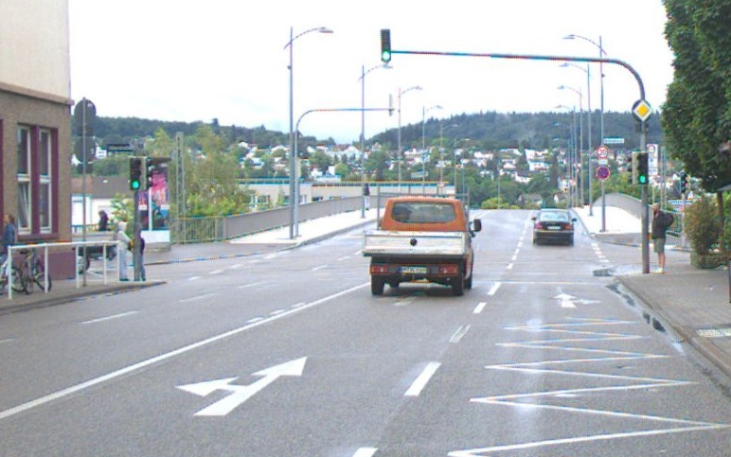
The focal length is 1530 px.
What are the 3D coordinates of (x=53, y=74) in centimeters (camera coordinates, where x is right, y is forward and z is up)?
(-788, 4060, 377)

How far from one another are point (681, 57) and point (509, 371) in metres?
23.6

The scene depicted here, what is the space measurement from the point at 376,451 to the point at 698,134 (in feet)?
104

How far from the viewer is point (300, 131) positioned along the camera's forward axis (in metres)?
68.0

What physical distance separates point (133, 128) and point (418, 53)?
786 cm

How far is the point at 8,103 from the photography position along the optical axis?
37.3 meters

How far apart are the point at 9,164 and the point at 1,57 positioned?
2.39m

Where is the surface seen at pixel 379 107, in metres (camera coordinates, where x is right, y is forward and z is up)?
(0.63, 67.75, 5.08)

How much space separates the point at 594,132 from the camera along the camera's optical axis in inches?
2729

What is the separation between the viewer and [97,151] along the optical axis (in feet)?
122

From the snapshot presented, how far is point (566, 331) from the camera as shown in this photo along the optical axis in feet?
69.5

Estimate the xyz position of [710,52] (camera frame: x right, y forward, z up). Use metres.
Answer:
(8.54, 37.31, 4.19)

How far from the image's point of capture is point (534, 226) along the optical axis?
62.4 m

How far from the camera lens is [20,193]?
38.1 m

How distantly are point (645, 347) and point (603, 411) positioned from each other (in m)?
6.48

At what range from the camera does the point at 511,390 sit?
540 inches

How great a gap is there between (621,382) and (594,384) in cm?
37

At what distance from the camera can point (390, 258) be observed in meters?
30.5
